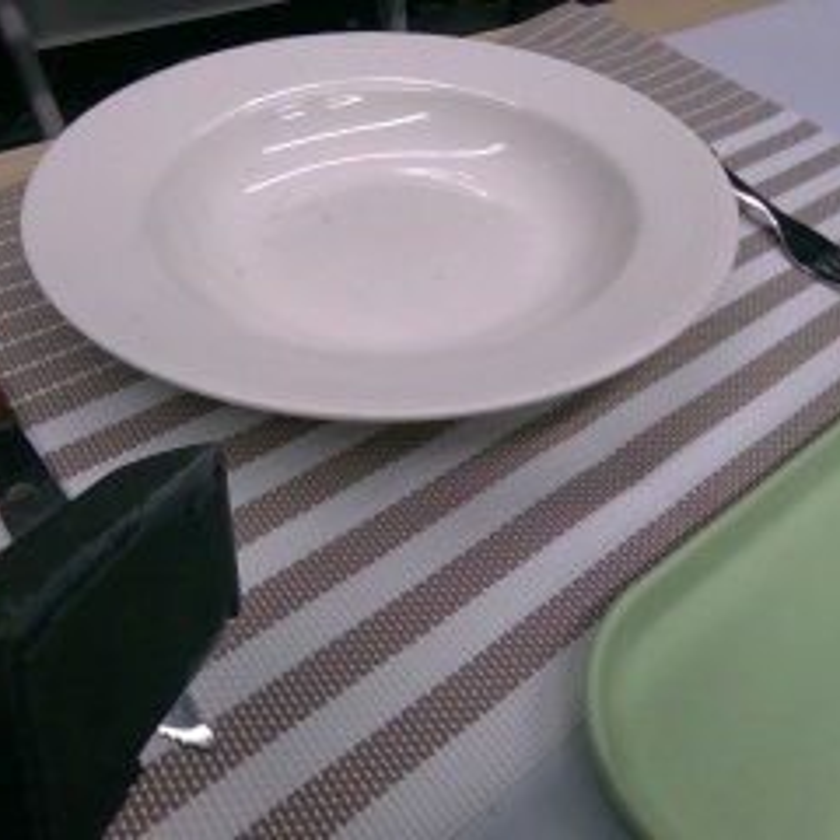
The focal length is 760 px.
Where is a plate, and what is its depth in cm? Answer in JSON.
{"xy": [376, 225], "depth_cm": 26.0}
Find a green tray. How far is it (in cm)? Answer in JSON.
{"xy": [810, 712], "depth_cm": 16.1}
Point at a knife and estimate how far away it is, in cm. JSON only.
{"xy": [19, 484], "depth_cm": 18.3}
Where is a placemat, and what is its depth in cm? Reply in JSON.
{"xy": [449, 540], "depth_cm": 18.6}
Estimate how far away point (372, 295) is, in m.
0.235
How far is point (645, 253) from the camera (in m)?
0.227
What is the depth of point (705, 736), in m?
0.156
